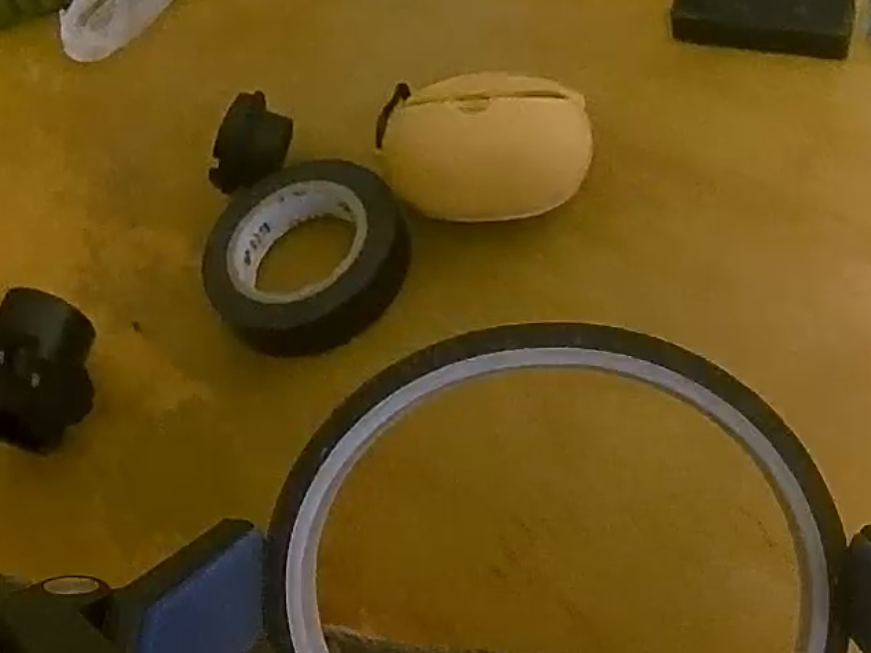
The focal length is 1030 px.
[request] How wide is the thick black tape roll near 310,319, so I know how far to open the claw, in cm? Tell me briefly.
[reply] About 7.3cm.
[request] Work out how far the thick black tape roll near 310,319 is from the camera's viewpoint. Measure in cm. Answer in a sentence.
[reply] It's about 32.9cm away.
